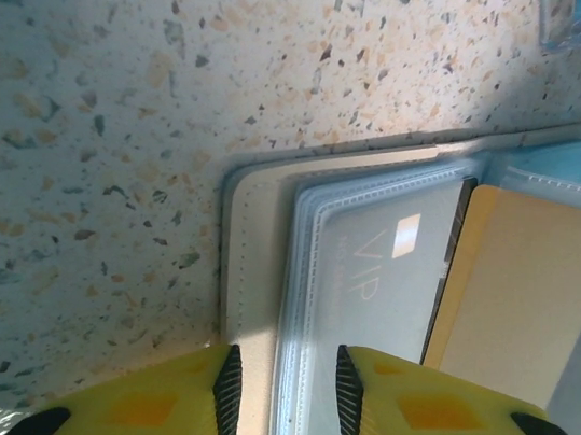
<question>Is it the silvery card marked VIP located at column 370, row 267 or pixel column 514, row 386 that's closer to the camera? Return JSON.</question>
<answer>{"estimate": "silvery card marked VIP located at column 370, row 267"}</answer>
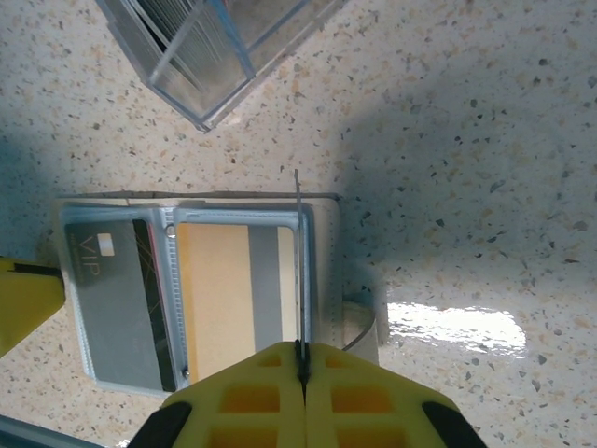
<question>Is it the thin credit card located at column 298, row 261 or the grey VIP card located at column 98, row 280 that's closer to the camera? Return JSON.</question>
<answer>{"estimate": "thin credit card"}</answer>
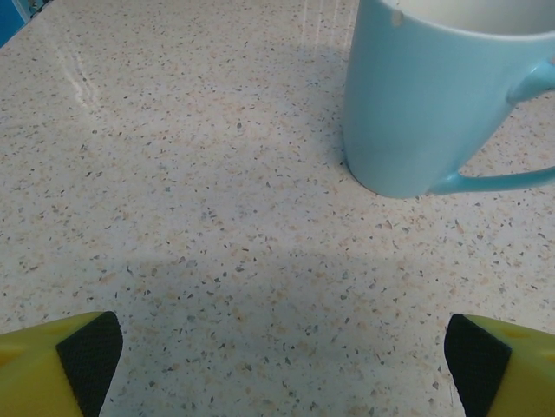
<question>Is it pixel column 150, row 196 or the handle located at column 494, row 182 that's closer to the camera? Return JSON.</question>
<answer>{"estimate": "handle located at column 494, row 182"}</answer>
